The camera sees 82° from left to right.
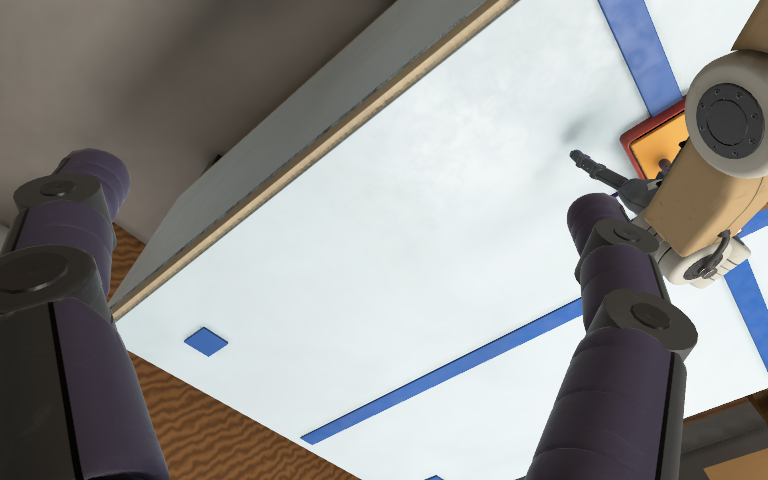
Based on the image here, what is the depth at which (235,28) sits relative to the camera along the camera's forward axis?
137.1 cm

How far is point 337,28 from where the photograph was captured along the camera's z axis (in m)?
1.378

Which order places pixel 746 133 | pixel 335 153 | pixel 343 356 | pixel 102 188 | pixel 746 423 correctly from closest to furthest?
pixel 102 188, pixel 746 133, pixel 335 153, pixel 343 356, pixel 746 423

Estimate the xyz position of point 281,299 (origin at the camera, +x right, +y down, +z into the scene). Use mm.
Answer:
(-217, 126, 944)

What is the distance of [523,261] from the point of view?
89.6 centimetres

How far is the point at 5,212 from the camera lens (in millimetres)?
1746

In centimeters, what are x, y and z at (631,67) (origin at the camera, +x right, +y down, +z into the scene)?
(37.0, -25.8, 66.7)

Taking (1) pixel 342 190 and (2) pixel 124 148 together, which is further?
(2) pixel 124 148

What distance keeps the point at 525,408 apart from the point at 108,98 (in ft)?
5.333

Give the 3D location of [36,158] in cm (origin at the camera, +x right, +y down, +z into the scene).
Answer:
(-125.7, -29.5, 161.3)

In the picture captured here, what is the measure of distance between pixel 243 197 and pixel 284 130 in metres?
0.232

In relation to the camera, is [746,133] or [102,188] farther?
[746,133]

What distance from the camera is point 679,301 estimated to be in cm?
97.5

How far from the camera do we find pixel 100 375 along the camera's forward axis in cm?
6.5

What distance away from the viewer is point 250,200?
81.9cm

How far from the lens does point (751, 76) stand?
11.42 inches

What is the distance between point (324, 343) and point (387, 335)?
0.147 m

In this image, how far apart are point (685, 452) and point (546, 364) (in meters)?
2.730

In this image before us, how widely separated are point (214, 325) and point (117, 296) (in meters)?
0.259

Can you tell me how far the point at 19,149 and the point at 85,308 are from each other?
1.993 metres

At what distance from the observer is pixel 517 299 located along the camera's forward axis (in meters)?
0.960

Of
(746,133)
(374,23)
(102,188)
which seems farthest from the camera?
(374,23)

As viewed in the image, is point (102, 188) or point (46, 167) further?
point (46, 167)
